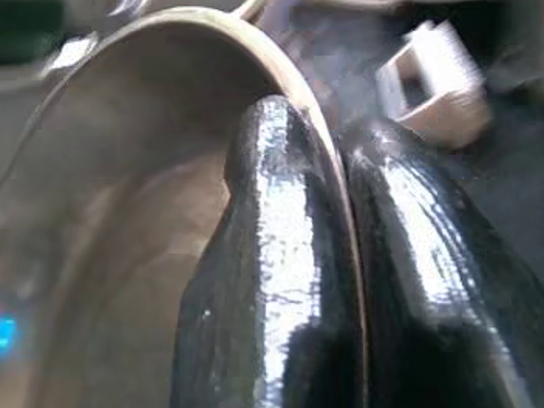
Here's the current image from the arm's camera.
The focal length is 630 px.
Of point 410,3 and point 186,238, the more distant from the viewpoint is point 410,3.
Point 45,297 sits 8 inches from the camera.
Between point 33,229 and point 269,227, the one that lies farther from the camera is point 33,229.
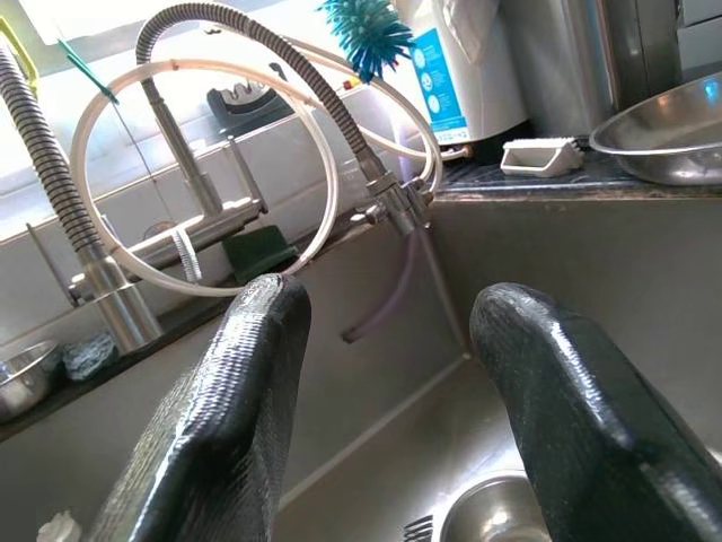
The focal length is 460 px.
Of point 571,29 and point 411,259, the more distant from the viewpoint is point 411,259.
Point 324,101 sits 14 inches from the camera.
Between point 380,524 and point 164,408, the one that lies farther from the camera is point 380,524.
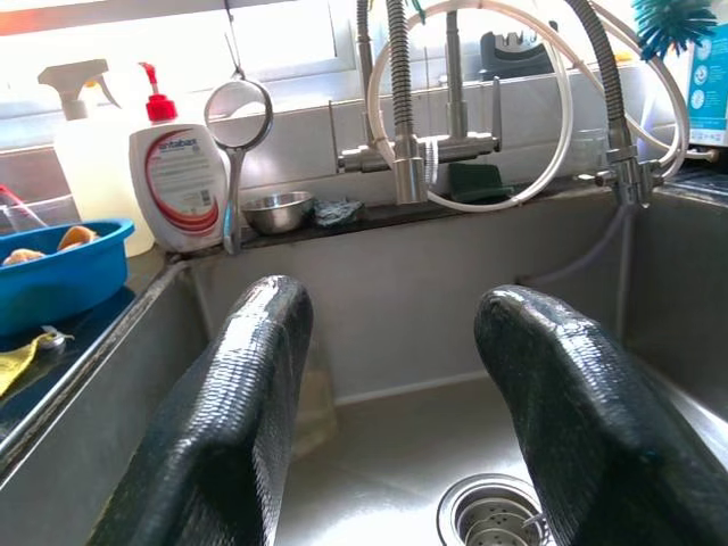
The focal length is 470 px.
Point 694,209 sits 18 inches from the camera.
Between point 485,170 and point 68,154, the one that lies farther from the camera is point 485,170.
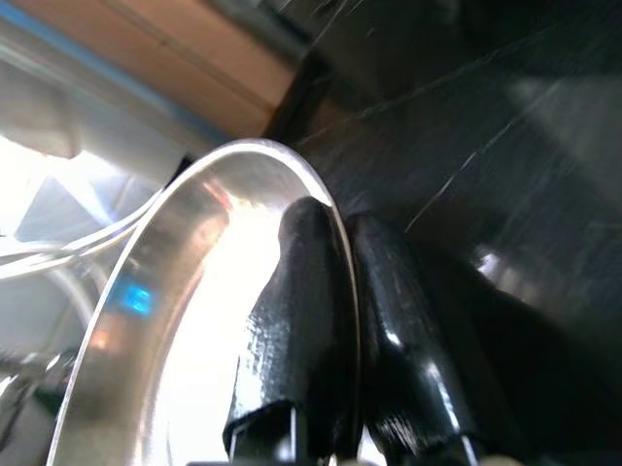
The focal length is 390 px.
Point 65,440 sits 7 inches from the camera.
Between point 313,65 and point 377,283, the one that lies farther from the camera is point 313,65.
